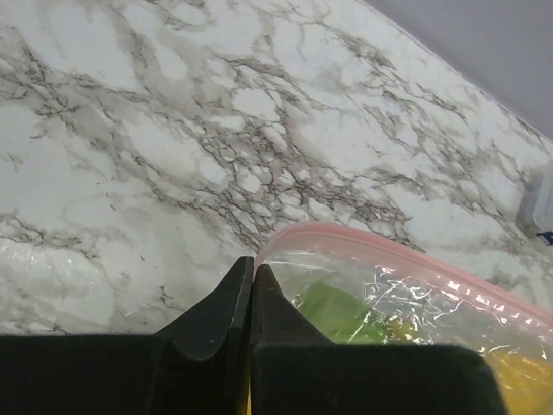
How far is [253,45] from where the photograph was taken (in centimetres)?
48.5

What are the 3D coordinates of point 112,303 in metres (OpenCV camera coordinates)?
(-0.144, 0.084, 0.342)

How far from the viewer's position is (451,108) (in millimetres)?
618

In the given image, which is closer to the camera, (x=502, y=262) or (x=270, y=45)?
(x=270, y=45)

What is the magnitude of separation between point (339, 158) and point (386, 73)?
0.172m

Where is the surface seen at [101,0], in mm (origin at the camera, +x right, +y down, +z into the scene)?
(-182, -215, 414)

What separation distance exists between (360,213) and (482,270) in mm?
215

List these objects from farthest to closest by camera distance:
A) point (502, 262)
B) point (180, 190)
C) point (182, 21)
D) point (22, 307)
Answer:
point (502, 262) > point (182, 21) > point (180, 190) > point (22, 307)

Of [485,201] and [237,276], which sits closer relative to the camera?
[237,276]

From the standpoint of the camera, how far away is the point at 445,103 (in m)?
0.616

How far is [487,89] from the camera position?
2.203 feet

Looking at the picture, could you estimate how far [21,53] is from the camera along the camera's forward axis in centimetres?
36.5

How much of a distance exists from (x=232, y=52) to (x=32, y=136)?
9.26 inches

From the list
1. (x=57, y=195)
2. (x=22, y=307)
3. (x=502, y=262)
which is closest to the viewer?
(x=22, y=307)

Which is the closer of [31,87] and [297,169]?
[31,87]

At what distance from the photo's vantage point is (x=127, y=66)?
40.7 centimetres

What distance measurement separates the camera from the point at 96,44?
399 millimetres

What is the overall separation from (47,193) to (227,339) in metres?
0.331

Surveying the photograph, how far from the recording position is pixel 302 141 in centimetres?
47.8

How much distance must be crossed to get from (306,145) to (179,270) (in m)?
0.213

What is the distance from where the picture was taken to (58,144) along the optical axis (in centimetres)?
35.7

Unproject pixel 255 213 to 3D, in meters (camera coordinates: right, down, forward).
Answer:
(-0.022, 0.006, 0.425)

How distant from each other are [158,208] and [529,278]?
0.548m
